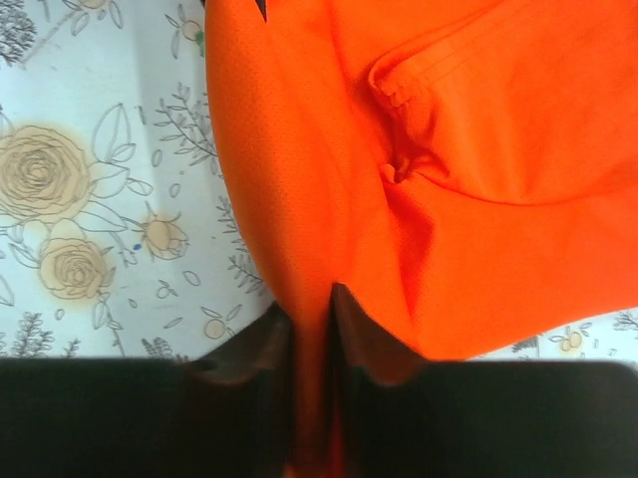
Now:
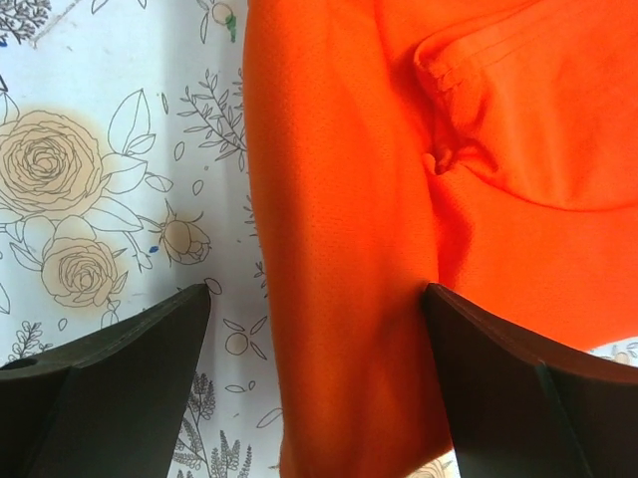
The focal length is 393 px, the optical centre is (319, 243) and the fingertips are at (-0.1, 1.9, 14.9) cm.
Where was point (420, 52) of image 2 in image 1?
[374, 71]
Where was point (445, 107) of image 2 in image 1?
[399, 120]
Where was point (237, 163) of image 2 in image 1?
[210, 168]
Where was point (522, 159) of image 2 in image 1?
[476, 162]
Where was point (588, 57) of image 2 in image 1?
[539, 60]
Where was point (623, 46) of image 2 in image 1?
[571, 48]
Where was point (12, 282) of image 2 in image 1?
[14, 278]
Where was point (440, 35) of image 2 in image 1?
[394, 52]
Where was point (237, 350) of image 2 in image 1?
[215, 334]
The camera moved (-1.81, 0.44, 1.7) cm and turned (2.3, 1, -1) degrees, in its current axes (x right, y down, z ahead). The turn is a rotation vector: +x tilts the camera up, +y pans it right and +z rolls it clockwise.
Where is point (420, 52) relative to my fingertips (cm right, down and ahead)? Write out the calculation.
Match in image 1: (374, 71)
Lens distortion: small
Corrected for the turn = (374, 71) rotated by (-2.3, -1, 1) degrees = (369, 91)
Shift in x = 369 - 420 = -51 px
Pixels from centre = 369 - 319 = 50 px
Depth = (focal length * move right - pixels from centre * move ahead) / shift = (393 * (-1.81) - 50 * 1.7) / (-51) = (-711.33 - 85) / (-51) = -796.33 / (-51) = 15.6 cm
Right of the camera = (x - centre x) * depth / focal length = (420 - 319) * 15.6 / 393 = 4.0 cm
Down from the camera = (y - centre y) * depth / focal length = (52 - 243) * 15.6 / 393 = -7.6 cm
Offset = (right, down, depth) - fingertips = (4.0, -7.6, 15.6) - (-0.1, 1.9, 14.9) = (4.1, -9.5, 0.7) cm
Between the fingers? no
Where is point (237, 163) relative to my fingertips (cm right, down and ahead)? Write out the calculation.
Match in image 1: (210, 168)
Lens distortion: small
Corrected for the turn = (210, 168) rotated by (-2.3, -1, 1) degrees = (205, 182)
Shift in x = 205 - 237 = -32 px
Pixels from centre = 205 - 319 = -114 px
Depth = (focal length * move right - pixels from centre * move ahead) / shift = (393 * (-1.81) - (-114) * 1.7) / (-32) = (-711.33 - (-193.8)) / (-32) = -517.53 / (-32) = 16.2 cm
Right of the camera = (x - centre x) * depth / focal length = (237 - 319) * 16.2 / 393 = -3.4 cm
Down from the camera = (y - centre y) * depth / focal length = (163 - 243) * 16.2 / 393 = -3.3 cm
Offset = (right, down, depth) - fingertips = (-3.4, -3.3, 16.2) - (-0.1, 1.9, 14.9) = (-3.3, -5.2, 1.3) cm
Between the fingers? no
